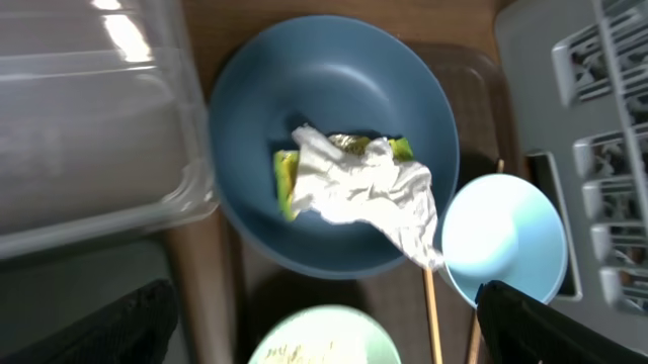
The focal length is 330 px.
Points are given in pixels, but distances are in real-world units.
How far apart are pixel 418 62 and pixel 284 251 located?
0.190 m

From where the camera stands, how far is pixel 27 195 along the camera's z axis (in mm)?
228

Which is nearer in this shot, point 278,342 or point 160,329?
point 160,329

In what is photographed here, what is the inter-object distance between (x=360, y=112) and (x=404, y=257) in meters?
0.135

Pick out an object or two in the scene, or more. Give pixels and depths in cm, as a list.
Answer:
- yellow-green wrapper (286, 182): 25.7 cm
- tissue (366, 187): 25.7 cm

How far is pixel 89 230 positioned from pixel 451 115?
0.278m

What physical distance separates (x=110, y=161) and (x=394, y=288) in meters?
0.256

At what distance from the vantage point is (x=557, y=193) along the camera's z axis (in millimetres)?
326

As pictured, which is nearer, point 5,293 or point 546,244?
point 5,293

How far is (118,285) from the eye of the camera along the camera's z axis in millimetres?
238

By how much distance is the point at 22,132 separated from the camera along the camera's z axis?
0.764 feet

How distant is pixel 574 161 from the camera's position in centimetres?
30.7

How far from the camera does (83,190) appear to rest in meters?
0.238

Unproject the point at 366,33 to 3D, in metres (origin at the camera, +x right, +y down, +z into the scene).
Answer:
(0.032, -0.122, 0.267)

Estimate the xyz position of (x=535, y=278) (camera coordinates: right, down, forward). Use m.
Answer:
(0.187, 0.086, 0.292)

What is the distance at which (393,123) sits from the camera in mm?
305

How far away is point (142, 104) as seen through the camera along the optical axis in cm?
25.7

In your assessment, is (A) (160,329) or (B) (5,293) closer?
(A) (160,329)
